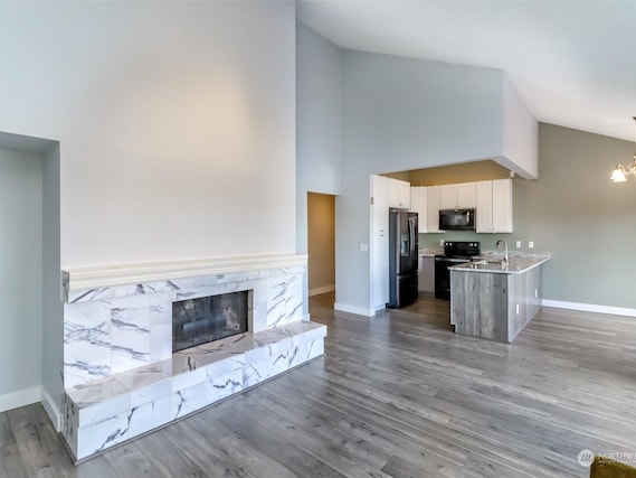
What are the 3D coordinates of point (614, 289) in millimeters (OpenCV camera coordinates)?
(4941, 839, 5964)

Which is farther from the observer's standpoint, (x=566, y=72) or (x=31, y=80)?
(x=566, y=72)

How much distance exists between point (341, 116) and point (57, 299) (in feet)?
16.8

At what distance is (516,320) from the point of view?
16.0 feet

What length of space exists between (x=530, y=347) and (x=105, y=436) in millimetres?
4570

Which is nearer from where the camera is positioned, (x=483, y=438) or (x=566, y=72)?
(x=483, y=438)

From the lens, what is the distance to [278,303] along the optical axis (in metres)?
4.07

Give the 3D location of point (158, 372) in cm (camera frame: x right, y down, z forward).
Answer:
(-130, 107, 271)

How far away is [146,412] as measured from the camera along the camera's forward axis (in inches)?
97.1

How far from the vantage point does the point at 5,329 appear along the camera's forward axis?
2.74 meters

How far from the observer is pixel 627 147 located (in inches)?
228

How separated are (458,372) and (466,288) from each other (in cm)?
157

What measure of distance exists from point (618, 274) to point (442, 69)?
4492mm

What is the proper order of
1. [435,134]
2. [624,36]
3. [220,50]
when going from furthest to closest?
[435,134] → [220,50] → [624,36]

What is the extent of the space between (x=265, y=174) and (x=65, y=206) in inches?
81.2

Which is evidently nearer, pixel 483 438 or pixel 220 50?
pixel 483 438

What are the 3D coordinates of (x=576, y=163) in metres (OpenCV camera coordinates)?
(4.50, -1.31, 6.20)

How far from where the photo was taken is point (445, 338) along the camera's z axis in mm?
4697

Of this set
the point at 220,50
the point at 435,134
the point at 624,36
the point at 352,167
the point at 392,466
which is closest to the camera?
the point at 392,466

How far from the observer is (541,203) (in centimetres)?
653

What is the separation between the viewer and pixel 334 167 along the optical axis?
20.0 ft

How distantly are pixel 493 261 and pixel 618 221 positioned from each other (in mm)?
2117

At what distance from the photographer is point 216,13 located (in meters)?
3.44
